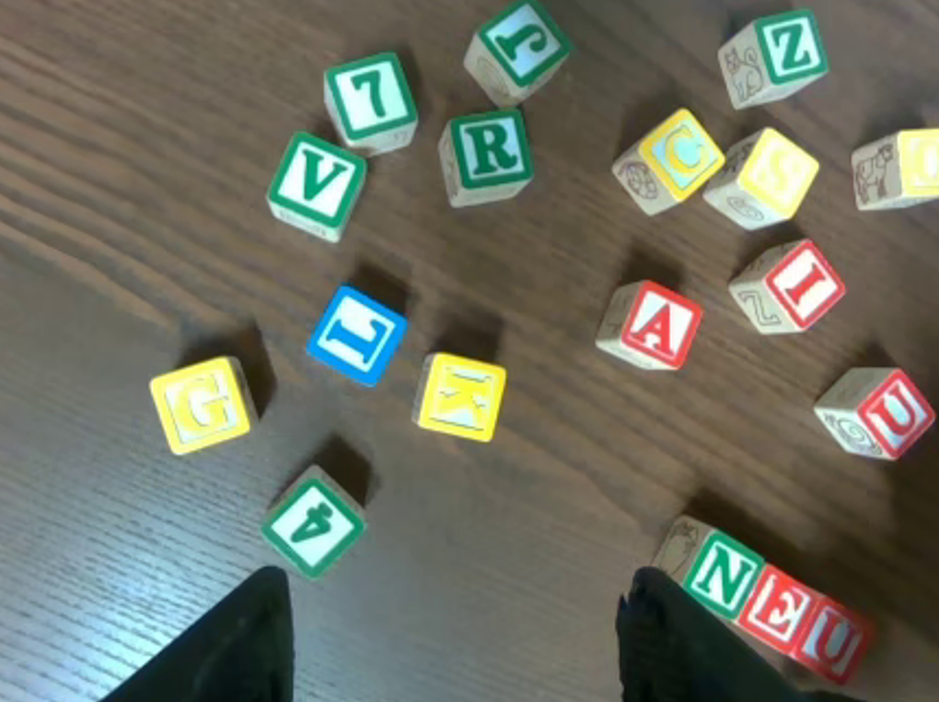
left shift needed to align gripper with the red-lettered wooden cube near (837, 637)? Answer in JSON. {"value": false}
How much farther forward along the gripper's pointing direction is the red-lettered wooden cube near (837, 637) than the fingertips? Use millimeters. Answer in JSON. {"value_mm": 150}
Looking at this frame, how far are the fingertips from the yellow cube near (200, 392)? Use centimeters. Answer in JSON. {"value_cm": 19.3}
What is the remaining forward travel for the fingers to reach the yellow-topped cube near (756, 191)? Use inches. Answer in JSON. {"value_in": 9.1}
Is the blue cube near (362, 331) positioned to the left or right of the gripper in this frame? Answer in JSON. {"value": "left"}
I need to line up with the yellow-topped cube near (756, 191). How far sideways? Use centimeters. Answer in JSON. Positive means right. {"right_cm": 13.0}
